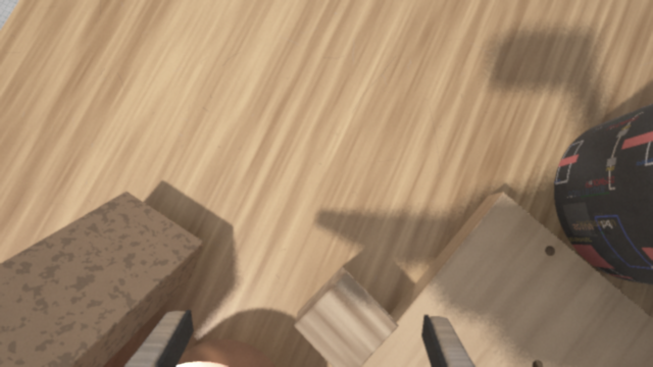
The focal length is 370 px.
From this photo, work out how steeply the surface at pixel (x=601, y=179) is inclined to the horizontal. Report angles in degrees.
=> 90
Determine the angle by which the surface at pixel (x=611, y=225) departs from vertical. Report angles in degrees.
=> 0
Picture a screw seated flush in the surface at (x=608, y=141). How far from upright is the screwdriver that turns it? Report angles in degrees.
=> 90
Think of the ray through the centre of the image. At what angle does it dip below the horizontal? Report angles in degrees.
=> 82
